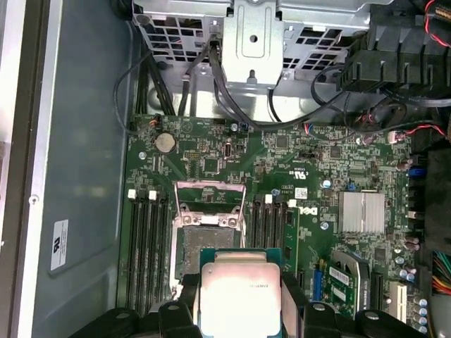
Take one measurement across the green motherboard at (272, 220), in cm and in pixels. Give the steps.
Real size ≈ 30.0 cm
Endpoints: (123, 213), (406, 227)
Apparent size = √((406 − 123)² + (227 − 213)²) = 283 px
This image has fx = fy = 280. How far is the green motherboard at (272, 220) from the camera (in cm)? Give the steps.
Depth = focal length × real size ÷ apparent size = 280 × 30.0 ÷ 283 = 29.7 cm
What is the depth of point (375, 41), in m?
0.228
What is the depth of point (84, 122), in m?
0.202
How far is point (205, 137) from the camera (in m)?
0.296
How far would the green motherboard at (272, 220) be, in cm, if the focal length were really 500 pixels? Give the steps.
Depth = focal length × real size ÷ apparent size = 500 × 30.0 ÷ 283 = 53.0 cm
